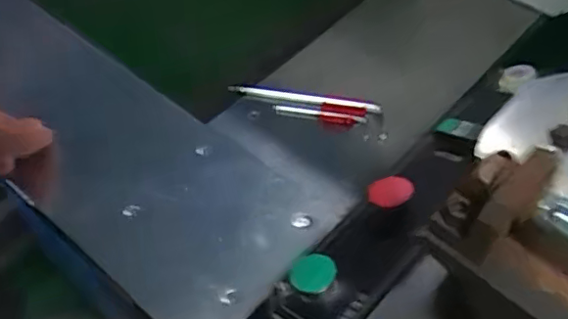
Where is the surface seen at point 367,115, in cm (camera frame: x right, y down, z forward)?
(11.2, -5.8, 79.2)

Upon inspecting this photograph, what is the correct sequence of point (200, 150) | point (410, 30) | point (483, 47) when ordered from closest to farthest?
point (200, 150), point (483, 47), point (410, 30)

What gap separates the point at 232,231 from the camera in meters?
0.709

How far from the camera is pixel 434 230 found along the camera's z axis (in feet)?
1.196

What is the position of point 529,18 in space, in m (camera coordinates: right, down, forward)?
(0.340, -0.196, 0.828)

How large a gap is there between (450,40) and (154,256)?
56.0 cm

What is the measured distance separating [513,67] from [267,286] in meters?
0.355

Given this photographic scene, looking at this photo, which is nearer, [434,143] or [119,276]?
[434,143]

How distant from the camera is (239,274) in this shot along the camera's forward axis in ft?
2.196

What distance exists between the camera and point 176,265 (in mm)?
682

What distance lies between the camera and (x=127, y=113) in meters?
0.797

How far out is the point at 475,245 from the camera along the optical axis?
34.0 centimetres

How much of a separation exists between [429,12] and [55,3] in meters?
0.641

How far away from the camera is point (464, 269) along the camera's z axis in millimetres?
358

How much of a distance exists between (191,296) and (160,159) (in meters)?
0.195

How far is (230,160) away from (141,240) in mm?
152

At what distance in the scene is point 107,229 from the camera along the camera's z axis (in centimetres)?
70.7

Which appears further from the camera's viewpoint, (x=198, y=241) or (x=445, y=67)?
(x=445, y=67)

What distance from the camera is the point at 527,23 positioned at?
2.770ft

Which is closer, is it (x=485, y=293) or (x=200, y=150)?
(x=485, y=293)

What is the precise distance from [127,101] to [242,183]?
0.206 meters

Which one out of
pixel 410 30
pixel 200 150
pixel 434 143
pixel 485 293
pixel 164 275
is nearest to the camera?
pixel 485 293

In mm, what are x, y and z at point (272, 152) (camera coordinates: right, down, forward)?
(-15, -9, 765)
